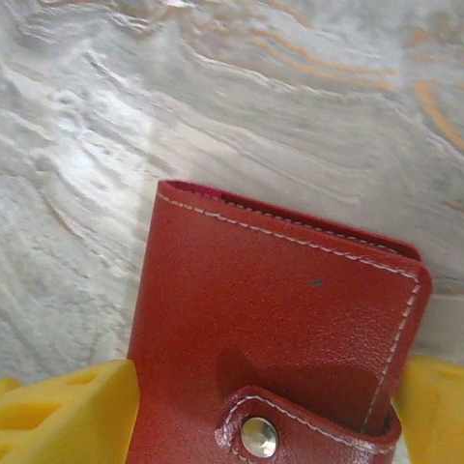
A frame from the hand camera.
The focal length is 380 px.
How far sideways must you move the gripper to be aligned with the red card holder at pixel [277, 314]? Right: 0.003 m.
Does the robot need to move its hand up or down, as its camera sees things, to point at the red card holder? Up.
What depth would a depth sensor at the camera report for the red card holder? 0.094 m.
